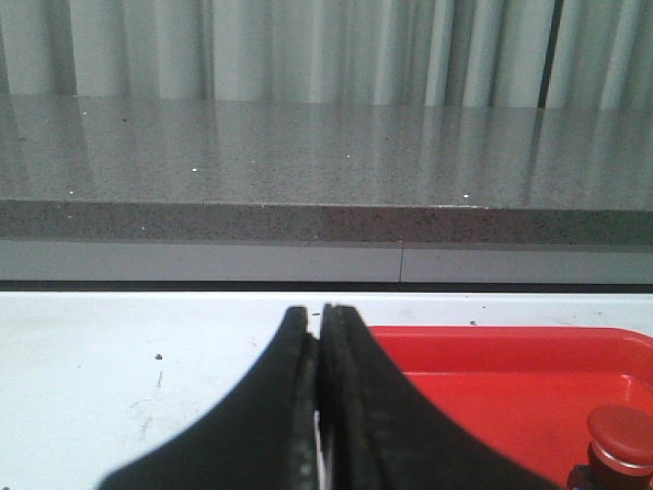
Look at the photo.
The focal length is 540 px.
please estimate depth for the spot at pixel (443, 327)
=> Approx. 17.1 inches
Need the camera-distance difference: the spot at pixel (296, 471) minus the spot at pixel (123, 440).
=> Approx. -11.6 inches
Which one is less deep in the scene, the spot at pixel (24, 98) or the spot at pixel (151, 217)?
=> The spot at pixel (151, 217)
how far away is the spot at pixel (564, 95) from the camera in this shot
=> Approx. 39.7 inches
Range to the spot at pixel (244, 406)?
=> Approx. 3.1 inches
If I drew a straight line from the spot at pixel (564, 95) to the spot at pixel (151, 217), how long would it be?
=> Approx. 32.7 inches
